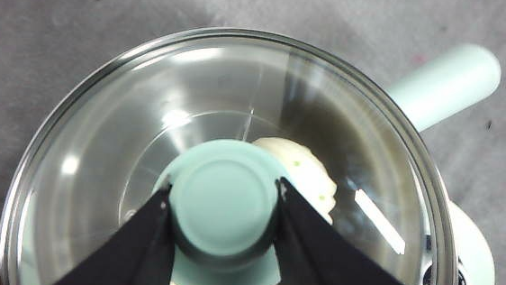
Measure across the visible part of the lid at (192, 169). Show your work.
Physical size ≈ 16.0 cm
Opposite edges: (17, 169), (435, 169)
Size in pixels = 435 − 17 = 418 px
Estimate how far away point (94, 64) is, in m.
0.324
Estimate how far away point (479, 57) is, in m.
0.219
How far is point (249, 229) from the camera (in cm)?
10.2
